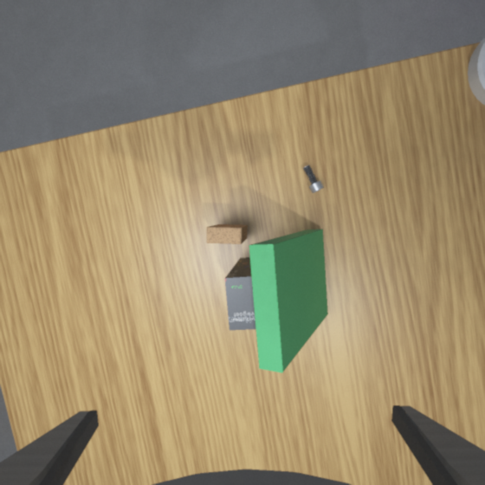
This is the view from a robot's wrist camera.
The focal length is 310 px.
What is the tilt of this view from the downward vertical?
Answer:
8 deg
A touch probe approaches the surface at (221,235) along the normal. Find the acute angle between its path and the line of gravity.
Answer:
0 deg
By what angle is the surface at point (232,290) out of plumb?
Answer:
90 deg
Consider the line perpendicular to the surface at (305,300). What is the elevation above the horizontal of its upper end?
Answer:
23 deg
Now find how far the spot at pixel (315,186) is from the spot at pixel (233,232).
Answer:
11.6 centimeters
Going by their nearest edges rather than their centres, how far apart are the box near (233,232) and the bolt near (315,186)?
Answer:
8.7 centimeters
